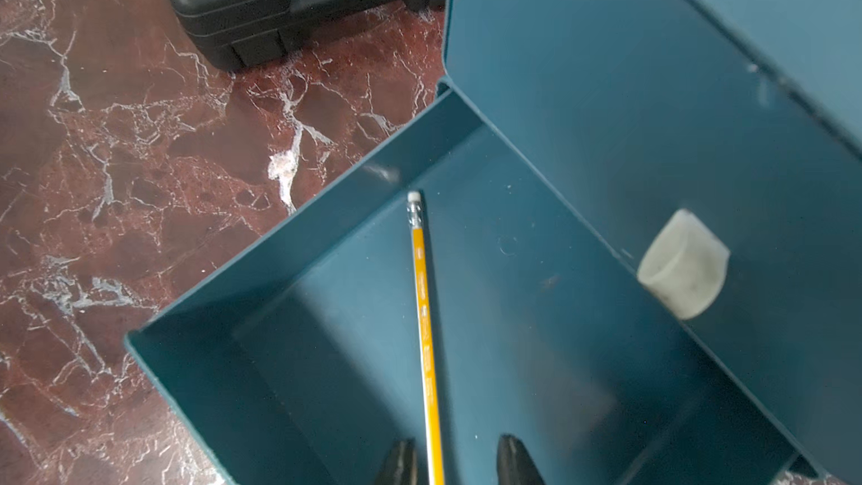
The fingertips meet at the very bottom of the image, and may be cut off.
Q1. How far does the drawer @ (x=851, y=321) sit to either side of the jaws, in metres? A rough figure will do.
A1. right 0.09 m

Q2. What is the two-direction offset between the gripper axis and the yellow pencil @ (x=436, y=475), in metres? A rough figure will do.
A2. left 0.01 m, down 0.08 m

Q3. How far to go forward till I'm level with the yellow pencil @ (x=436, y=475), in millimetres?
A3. roughly 47 mm

